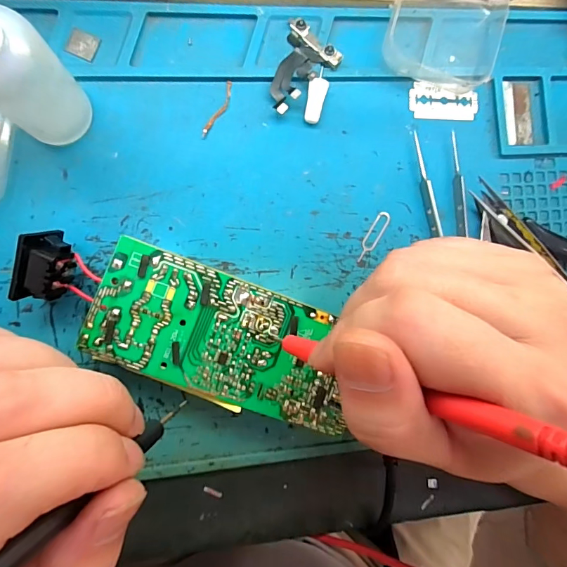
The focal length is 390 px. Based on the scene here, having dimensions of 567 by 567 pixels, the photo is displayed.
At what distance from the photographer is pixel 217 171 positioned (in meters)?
0.21

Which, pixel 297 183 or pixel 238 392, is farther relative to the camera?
pixel 297 183

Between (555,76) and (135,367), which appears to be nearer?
(135,367)

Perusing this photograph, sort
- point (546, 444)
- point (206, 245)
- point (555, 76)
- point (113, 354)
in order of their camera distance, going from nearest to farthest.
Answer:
point (546, 444) → point (113, 354) → point (206, 245) → point (555, 76)

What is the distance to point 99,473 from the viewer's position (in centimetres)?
10.7

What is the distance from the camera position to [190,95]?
0.21 metres

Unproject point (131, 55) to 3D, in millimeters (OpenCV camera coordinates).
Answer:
(-82, -123, 202)

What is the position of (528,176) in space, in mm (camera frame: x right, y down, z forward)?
(149, -66, 236)

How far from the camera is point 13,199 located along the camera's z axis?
19.6cm

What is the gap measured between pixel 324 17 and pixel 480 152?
0.12 metres

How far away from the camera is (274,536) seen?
220 mm

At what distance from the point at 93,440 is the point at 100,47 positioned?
0.19 metres

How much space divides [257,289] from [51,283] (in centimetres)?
9.4

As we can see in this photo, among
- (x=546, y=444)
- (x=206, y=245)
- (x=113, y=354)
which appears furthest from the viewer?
(x=206, y=245)

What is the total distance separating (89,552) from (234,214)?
0.15m

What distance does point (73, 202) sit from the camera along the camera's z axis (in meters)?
0.20

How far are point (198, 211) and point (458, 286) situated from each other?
142mm

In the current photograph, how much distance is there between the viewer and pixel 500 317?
112 millimetres

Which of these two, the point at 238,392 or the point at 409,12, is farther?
the point at 409,12

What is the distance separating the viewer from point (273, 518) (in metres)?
0.22

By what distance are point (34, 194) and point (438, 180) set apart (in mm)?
222

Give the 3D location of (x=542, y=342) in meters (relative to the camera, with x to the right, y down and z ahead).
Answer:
(0.071, 0.016, 0.109)

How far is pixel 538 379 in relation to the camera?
10.2 centimetres
